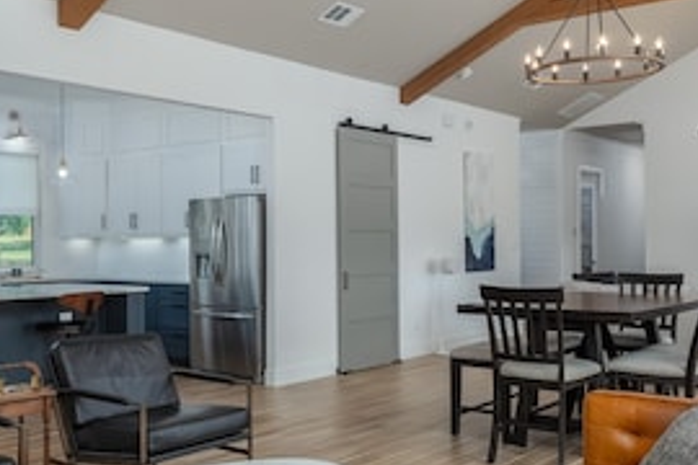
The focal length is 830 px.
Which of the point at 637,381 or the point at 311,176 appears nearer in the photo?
the point at 637,381

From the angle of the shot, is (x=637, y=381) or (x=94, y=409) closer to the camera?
(x=94, y=409)

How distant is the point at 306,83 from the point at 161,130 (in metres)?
1.73

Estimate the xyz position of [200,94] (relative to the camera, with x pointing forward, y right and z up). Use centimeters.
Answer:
(626, -115, 105)

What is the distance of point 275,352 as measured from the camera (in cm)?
698

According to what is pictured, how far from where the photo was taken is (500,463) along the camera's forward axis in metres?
4.68

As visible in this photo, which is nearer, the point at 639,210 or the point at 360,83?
the point at 360,83

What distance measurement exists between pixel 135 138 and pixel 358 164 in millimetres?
2375

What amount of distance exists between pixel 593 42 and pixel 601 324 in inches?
182

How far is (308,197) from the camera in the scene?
289 inches

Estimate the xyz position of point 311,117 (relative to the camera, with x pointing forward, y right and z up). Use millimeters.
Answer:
(7385, -358, 1016)

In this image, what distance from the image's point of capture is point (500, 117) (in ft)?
34.1

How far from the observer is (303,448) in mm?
4900

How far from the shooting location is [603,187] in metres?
13.4

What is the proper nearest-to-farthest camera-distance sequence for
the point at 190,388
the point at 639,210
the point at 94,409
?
the point at 94,409 < the point at 190,388 < the point at 639,210

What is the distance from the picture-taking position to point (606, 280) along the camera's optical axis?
9965mm

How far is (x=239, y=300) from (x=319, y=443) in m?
2.29

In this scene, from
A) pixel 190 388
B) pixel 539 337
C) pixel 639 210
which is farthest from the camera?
pixel 639 210

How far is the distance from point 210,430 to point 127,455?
42 cm

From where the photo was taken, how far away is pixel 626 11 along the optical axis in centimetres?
884

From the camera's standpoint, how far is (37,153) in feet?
29.9

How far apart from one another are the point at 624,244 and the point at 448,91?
241 inches

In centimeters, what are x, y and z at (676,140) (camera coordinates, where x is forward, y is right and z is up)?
(1097, 400, 114)
